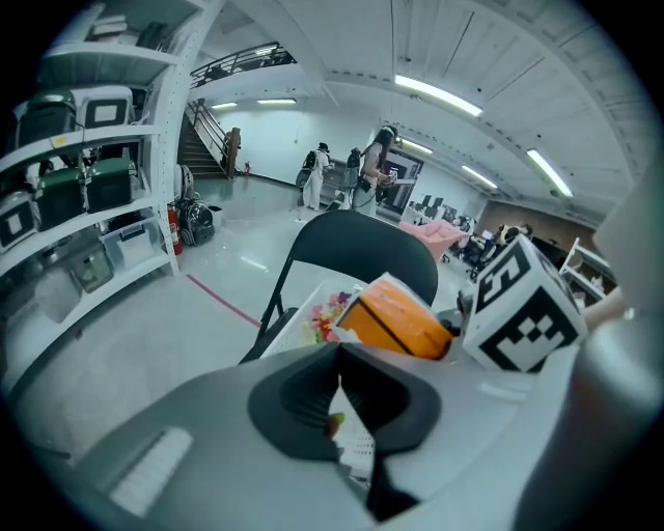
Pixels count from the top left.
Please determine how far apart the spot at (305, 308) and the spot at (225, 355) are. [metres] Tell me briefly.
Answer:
Somewhere around 0.72 meters.
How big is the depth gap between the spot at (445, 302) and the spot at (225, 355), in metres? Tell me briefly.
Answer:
Looks like 1.10 meters.
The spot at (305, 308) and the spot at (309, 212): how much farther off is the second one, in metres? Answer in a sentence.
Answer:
My estimate is 2.85 meters.
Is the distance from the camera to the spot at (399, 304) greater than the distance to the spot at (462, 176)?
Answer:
no
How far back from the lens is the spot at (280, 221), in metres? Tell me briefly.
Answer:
Close to 2.34 meters.
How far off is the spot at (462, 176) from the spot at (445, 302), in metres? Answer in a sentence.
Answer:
They're about 4.84 meters apart.
